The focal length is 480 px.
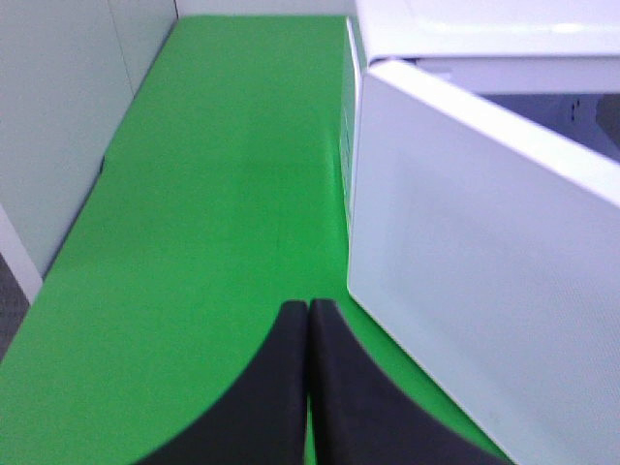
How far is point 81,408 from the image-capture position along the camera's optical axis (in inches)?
16.70

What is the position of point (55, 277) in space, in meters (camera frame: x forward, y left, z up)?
(0.538, 0.281, -0.074)

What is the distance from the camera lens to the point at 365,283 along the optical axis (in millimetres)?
459

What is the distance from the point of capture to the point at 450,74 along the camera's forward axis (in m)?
0.361

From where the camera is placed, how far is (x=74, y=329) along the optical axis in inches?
19.13

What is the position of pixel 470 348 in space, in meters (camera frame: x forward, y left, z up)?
(0.361, -0.121, -0.102)

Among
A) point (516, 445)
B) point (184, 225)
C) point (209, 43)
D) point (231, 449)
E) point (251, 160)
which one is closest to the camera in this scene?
point (231, 449)

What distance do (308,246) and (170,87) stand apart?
1.559ft

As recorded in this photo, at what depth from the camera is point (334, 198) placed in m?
0.633

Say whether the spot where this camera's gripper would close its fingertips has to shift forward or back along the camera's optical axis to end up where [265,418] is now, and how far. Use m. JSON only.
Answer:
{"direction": "back", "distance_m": 0.052}

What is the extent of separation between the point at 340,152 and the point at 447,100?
37.6cm

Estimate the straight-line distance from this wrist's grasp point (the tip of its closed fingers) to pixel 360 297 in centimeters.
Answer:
36.8

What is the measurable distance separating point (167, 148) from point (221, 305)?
316 millimetres

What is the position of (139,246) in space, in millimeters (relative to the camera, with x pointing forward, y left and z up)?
(572, 202, -42)

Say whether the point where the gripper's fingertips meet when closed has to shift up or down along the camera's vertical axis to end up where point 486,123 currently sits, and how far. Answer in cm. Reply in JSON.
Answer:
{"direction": "up", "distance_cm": 8.3}

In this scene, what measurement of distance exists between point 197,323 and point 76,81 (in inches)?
14.52

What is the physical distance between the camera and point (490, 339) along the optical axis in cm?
33.7

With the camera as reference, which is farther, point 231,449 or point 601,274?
point 601,274

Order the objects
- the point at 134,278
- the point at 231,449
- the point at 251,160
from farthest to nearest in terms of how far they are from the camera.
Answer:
1. the point at 251,160
2. the point at 134,278
3. the point at 231,449

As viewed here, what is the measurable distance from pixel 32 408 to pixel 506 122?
447 mm

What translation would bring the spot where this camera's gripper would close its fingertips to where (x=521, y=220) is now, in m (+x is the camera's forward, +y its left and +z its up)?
(0.153, -0.121, 0.027)

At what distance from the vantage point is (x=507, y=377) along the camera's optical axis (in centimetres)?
33.8

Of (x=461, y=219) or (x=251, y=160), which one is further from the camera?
(x=251, y=160)

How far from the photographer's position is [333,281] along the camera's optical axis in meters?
0.527

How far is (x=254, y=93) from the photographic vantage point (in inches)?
33.49

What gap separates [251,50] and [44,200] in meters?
0.567
